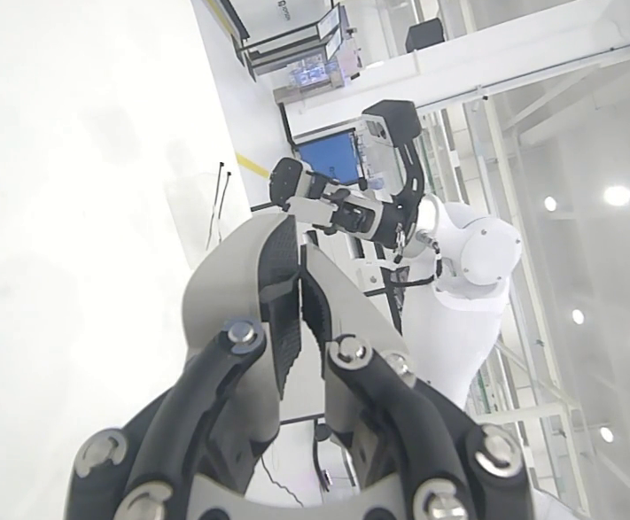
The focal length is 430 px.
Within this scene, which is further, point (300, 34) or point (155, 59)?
point (300, 34)

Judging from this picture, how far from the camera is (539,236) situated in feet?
16.763

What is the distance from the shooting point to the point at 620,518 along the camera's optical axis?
491.3 centimetres

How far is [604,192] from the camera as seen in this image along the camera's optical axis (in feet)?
13.552

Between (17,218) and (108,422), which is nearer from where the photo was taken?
(17,218)

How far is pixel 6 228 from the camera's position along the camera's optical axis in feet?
0.658

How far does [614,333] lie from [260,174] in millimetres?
4130

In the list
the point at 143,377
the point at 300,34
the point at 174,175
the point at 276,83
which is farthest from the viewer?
the point at 276,83

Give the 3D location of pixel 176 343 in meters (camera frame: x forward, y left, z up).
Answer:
(0.345, 0.121, -0.072)

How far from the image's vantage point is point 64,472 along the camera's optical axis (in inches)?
8.01

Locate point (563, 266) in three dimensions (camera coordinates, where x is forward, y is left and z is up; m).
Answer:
(4.844, -2.936, -0.057)

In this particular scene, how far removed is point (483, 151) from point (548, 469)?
4153mm

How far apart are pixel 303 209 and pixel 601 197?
190.30 inches

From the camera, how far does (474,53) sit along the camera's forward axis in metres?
3.806

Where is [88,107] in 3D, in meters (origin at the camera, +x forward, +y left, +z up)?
(0.294, 0.175, 0.118)

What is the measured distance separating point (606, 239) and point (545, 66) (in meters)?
1.896

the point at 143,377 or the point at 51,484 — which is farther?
the point at 143,377

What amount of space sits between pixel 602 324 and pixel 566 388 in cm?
119.6

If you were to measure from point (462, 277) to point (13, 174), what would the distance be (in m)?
0.403

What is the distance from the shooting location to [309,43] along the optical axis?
11.983 feet

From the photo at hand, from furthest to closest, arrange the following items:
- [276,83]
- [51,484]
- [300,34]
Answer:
[276,83] > [300,34] > [51,484]

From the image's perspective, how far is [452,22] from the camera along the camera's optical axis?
511.5 centimetres

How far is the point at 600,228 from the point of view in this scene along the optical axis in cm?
427.7
